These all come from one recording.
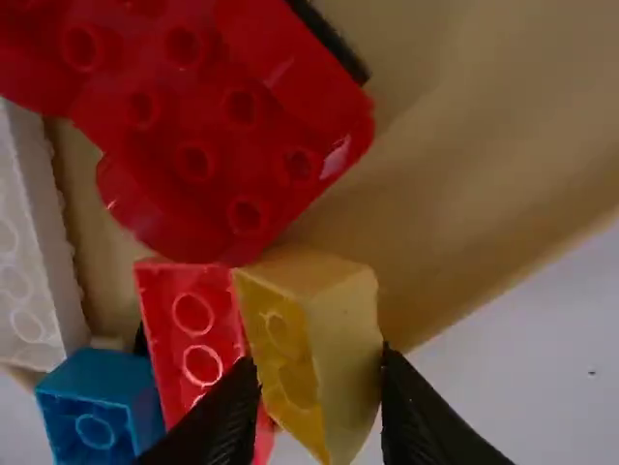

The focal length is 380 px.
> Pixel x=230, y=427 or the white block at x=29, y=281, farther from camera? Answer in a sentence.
The farther one is the white block at x=29, y=281.
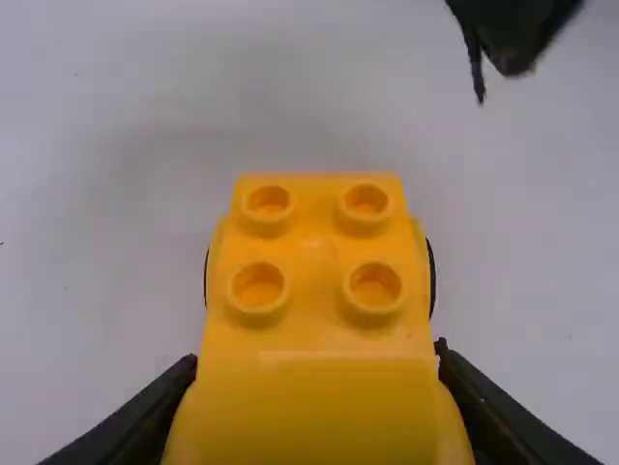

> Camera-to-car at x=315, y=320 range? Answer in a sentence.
The depth is 55 millimetres.
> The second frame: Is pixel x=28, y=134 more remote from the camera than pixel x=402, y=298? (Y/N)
Y
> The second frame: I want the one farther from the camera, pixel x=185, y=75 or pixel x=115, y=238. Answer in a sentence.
That would be pixel x=185, y=75.
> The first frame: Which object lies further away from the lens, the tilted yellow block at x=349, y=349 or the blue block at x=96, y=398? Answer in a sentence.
The blue block sits farther back.
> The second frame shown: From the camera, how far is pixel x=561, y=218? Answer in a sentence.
The depth is 148 millimetres.
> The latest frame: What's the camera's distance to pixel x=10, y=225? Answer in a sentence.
It's about 137 millimetres away.
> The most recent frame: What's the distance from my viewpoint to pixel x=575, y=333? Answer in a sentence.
Pixel x=575, y=333 sits about 118 millimetres away.
